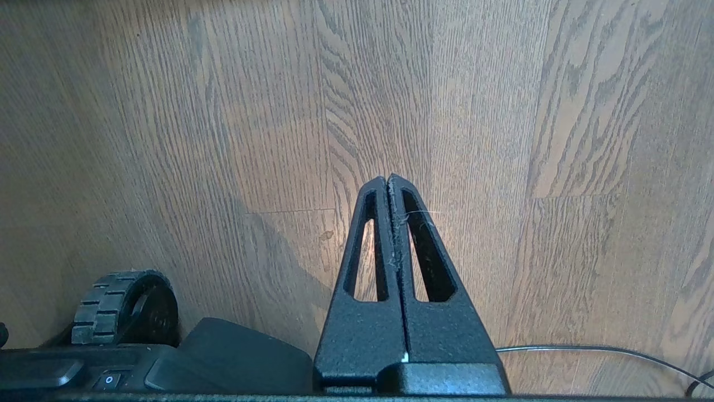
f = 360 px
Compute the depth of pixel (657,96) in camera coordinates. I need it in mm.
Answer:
About 409 mm.
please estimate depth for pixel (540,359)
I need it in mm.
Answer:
It's roughly 570 mm from the lens.
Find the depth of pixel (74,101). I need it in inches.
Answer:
Around 16.8 in.
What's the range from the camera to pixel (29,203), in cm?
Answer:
Looks like 48.3 cm.
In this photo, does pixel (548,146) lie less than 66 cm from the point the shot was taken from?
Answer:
Yep
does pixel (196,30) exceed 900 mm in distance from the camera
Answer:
Nope
